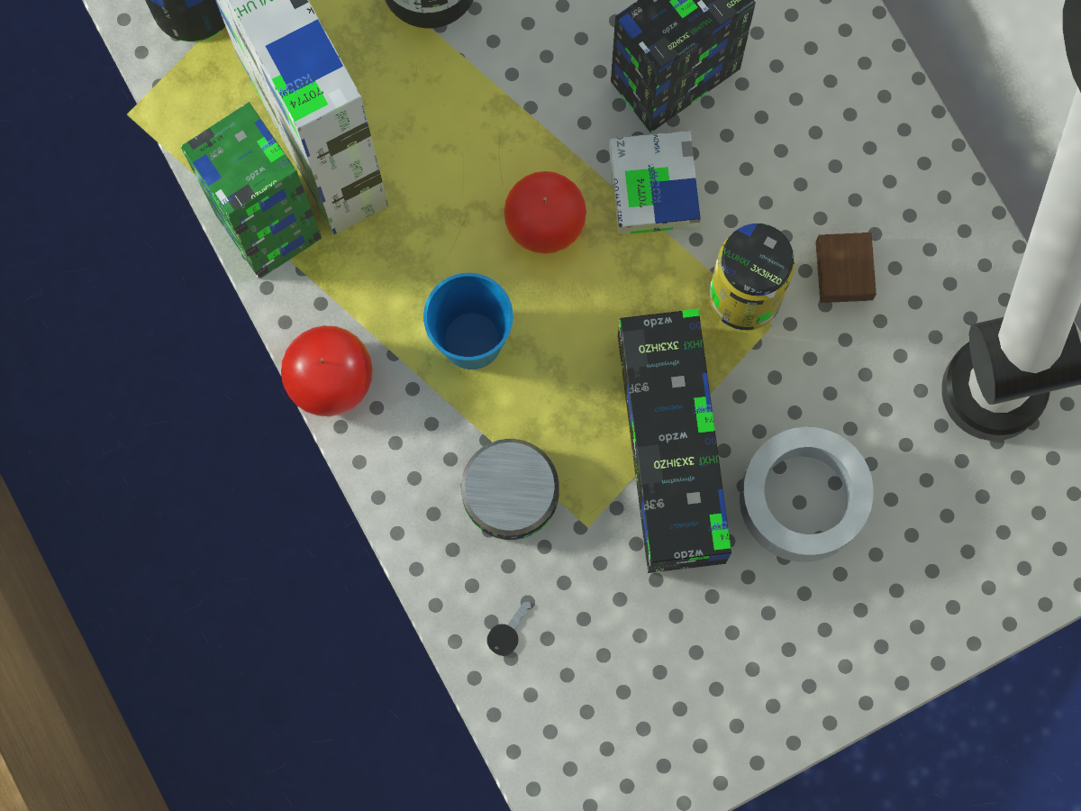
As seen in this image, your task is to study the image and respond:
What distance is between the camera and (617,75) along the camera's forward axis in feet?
6.914

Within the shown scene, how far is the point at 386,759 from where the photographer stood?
2625mm

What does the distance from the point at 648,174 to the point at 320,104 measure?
0.386 metres

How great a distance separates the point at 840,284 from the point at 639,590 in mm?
323

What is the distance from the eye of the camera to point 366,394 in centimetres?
206.0

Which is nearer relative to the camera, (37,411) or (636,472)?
(636,472)

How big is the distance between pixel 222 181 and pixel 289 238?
15.7 cm

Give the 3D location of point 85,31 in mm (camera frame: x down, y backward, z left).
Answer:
(-441, -2790, 538)

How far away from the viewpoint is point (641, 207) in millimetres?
2094

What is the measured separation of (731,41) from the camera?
2042mm

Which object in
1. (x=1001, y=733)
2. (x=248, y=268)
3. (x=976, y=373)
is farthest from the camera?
(x=1001, y=733)

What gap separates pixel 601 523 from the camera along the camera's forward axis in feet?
6.789

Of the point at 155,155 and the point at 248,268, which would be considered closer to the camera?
the point at 248,268

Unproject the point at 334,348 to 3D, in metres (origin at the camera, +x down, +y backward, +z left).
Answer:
(-0.049, -2.028, 0.177)

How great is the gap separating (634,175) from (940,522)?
0.407m

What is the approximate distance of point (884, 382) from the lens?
2.092 meters

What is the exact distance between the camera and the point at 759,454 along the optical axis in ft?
6.665
